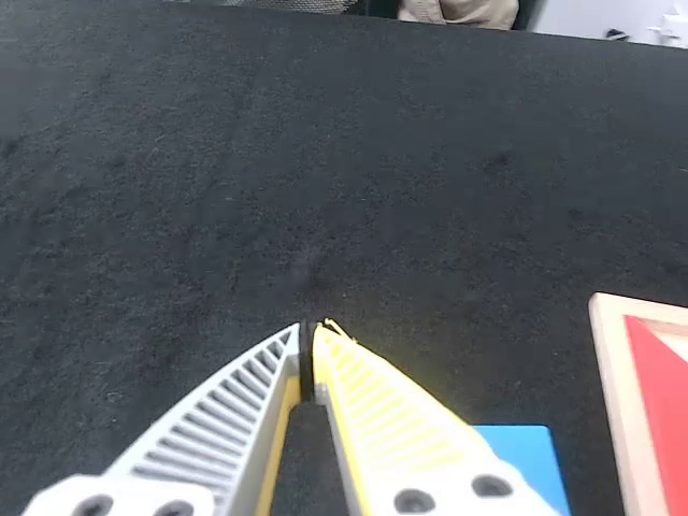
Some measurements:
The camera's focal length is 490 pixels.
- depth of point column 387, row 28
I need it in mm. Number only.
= 367
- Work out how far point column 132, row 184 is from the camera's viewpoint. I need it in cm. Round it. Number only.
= 26
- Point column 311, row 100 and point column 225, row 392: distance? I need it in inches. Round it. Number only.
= 10
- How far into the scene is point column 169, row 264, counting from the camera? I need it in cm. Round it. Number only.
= 23
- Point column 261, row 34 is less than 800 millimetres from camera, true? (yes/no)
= Yes
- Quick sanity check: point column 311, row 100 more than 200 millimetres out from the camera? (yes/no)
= Yes
